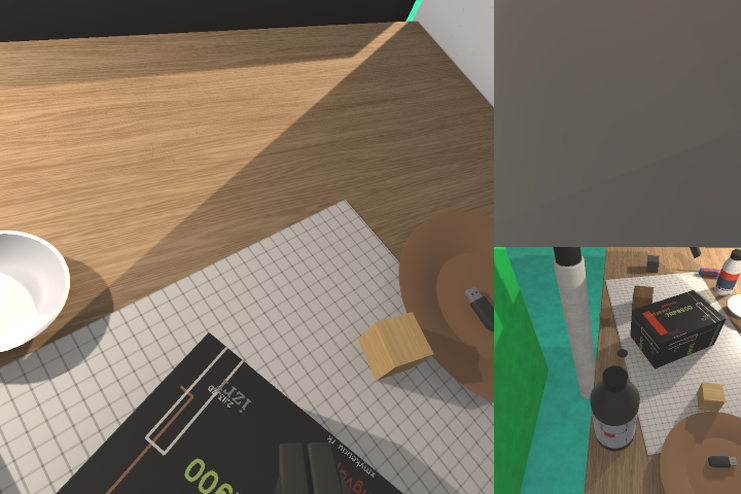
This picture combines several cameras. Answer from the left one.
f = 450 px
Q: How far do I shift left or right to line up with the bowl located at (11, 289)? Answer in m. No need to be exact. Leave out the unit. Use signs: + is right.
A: -0.20
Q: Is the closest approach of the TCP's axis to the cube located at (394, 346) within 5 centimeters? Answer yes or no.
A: no
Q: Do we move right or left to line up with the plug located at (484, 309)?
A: right
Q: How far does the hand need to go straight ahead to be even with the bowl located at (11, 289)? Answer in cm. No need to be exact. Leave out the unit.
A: 20
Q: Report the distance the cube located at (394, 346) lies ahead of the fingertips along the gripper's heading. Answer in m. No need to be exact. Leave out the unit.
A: 0.20
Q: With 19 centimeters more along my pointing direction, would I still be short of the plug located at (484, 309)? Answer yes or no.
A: yes
